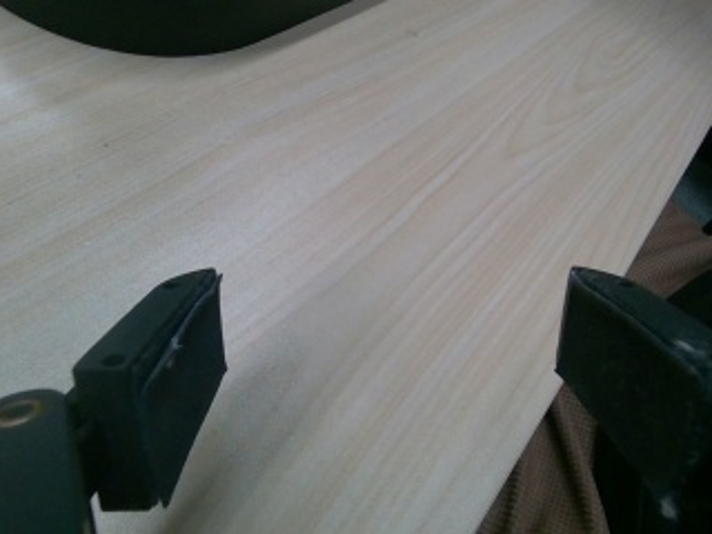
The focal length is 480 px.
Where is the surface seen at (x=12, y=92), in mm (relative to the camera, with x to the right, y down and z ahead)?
(-115, -58, 157)

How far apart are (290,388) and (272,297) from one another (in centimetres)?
3.0

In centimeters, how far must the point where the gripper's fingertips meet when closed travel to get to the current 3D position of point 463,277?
7.5

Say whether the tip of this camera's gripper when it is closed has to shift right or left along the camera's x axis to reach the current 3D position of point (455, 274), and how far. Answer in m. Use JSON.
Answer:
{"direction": "right", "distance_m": 0.030}

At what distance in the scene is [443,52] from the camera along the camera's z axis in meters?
0.245

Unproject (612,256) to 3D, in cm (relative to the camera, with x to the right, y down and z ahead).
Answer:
(11.2, -0.4, 21.2)

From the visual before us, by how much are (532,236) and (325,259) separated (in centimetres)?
9.2

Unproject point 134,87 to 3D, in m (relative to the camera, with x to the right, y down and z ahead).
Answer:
(-0.081, -0.066, 0.174)

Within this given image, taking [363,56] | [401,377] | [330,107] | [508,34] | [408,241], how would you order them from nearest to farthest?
1. [401,377]
2. [408,241]
3. [330,107]
4. [363,56]
5. [508,34]

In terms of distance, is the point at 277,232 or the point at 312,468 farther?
the point at 277,232

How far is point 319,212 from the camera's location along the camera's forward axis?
17.4 centimetres

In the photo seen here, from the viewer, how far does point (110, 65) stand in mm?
176

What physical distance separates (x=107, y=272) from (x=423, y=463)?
0.109m

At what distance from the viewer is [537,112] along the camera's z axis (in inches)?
9.68

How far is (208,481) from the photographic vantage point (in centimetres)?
12.4

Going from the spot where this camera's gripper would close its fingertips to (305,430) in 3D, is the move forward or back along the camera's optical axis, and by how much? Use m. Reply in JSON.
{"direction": "forward", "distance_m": 0.024}

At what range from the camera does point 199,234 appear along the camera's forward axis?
0.155 meters

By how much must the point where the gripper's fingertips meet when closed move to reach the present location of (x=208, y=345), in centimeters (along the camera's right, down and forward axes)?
(-3.5, 0.7, -2.2)

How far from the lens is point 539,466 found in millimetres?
225

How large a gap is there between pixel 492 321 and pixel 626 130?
161mm

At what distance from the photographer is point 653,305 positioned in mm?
82

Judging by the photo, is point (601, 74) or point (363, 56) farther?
point (601, 74)

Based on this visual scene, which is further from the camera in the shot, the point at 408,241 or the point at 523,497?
the point at 523,497

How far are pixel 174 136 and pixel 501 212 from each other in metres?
0.132

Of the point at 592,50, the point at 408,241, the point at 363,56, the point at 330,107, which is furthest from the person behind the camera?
the point at 592,50

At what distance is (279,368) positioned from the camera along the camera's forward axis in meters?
0.143

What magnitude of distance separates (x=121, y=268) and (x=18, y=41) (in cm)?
9.8
